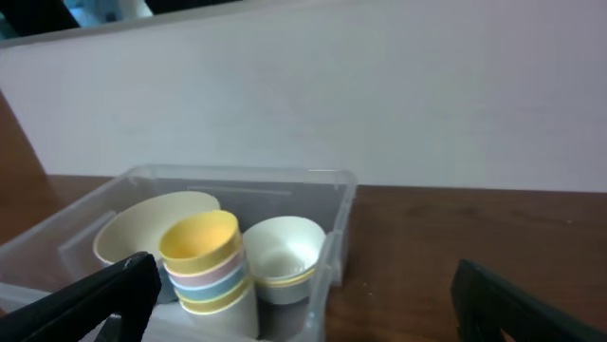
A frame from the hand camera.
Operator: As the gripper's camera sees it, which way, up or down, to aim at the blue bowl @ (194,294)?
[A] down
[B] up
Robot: A
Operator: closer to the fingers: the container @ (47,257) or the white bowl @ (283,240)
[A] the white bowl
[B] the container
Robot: A
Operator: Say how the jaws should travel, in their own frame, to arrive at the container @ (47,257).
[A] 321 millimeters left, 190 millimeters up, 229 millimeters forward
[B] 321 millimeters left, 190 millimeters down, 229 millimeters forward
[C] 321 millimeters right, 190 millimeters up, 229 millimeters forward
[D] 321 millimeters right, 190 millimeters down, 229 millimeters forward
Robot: B
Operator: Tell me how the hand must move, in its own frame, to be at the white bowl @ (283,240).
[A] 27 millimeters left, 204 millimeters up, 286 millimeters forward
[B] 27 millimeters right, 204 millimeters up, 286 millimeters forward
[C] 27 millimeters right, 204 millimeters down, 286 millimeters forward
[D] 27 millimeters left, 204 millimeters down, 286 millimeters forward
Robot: D
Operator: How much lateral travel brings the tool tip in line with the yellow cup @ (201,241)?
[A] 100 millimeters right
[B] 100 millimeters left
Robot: B
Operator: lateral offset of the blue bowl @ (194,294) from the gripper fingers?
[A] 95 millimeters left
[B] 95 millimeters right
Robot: A
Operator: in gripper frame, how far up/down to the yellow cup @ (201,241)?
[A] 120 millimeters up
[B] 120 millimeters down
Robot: B
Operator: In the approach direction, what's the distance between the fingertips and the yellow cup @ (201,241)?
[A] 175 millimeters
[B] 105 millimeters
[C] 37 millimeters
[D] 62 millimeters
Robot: A
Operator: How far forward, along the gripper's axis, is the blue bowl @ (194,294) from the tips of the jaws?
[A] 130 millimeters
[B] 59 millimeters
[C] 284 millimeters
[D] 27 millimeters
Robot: A
